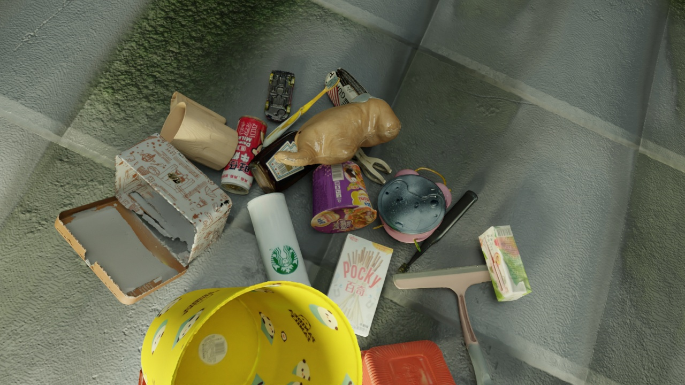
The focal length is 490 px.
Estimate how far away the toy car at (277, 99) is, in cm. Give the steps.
Edges: (283, 71), (275, 122)
Real size across the line of sight ≈ 9.8 cm
Size in pixels = sqrt((283 - 275)^2 + (122 - 71)^2) = 52 px
Distance from the camera = focal length * real size / size in pixels = 490 * 9.8 / 52 = 92.3 cm
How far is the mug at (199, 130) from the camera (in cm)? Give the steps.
Edges: (167, 116), (234, 153)
Real size across the line of sight ≈ 13.1 cm
Size in pixels = sqrt((234 - 167)^2 + (153 - 116)^2) = 77 px
Distance from the camera = focal length * real size / size in pixels = 490 * 13.1 / 77 = 83.4 cm
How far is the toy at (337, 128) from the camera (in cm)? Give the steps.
Edges: (277, 161), (391, 109)
Real size across the line of sight ≈ 20.9 cm
Size in pixels = sqrt((391 - 277)^2 + (161 - 109)^2) = 125 px
Distance from the camera = focal length * real size / size in pixels = 490 * 20.9 / 125 = 81.9 cm
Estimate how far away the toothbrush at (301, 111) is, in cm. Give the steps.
Edges: (262, 146), (337, 76)
Real size across the line of sight ≈ 18.8 cm
Size in pixels = sqrt((337 - 262)^2 + (146 - 76)^2) = 103 px
Distance from the camera = focal length * real size / size in pixels = 490 * 18.8 / 103 = 89.4 cm
